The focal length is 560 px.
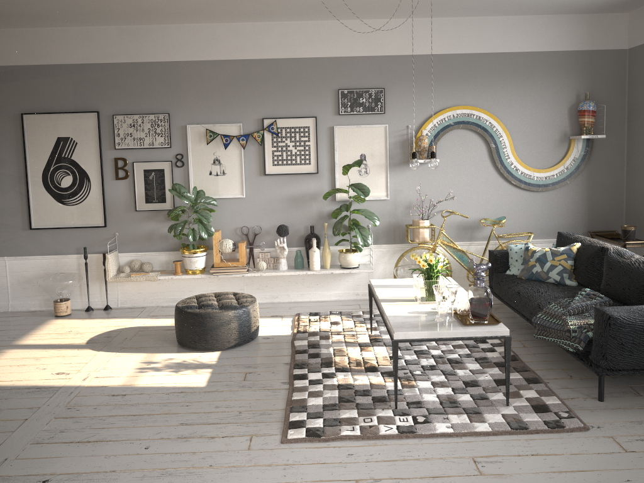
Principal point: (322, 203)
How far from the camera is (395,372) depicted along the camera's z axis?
341cm

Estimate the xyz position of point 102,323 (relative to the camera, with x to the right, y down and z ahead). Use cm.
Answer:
(-217, 118, 549)

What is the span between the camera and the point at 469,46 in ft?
19.4

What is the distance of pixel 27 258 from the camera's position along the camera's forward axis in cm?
601

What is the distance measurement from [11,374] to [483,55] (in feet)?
17.3

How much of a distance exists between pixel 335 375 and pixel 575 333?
165 cm

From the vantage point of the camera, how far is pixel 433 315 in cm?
373

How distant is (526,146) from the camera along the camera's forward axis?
6023 millimetres

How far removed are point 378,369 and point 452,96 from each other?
317cm

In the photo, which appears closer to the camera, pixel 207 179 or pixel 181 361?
pixel 181 361

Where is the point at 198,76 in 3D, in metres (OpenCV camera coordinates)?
(-1.31, -1.34, 5.89)

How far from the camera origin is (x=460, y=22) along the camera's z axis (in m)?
5.89

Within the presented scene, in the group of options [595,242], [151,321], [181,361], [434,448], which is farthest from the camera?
[151,321]

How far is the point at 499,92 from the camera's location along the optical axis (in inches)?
235

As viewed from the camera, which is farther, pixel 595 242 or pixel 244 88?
pixel 244 88

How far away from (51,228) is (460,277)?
14.7 feet

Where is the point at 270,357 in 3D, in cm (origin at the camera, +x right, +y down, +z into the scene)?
(-41, 123, 444)

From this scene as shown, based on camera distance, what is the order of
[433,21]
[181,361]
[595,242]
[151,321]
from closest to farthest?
[181,361] → [595,242] → [151,321] → [433,21]

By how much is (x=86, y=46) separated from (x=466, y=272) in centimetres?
473

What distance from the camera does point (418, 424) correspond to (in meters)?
3.23

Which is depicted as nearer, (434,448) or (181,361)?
(434,448)

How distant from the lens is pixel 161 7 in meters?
5.17

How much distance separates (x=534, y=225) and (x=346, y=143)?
2.26 meters
